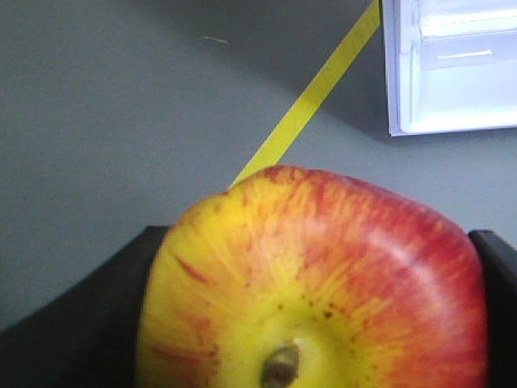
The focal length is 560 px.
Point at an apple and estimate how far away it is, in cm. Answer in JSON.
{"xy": [312, 294], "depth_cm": 9.8}
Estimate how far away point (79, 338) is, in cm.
8.0
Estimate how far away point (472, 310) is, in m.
0.102
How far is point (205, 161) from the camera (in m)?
1.258
